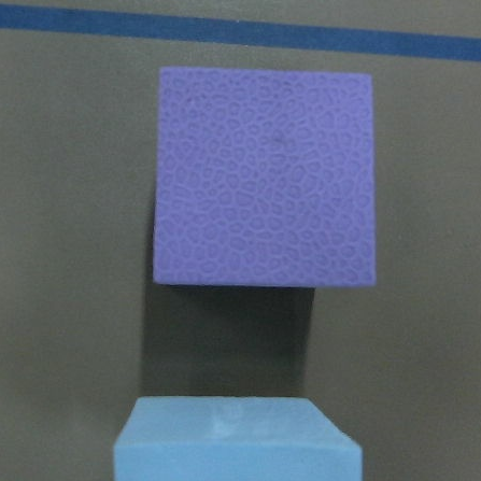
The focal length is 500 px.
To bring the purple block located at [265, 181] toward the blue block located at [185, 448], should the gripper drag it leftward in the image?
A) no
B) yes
B) yes
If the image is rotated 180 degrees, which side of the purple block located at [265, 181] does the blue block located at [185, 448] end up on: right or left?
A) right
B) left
A) right
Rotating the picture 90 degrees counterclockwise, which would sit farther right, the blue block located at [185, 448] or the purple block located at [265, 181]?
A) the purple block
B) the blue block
B) the blue block
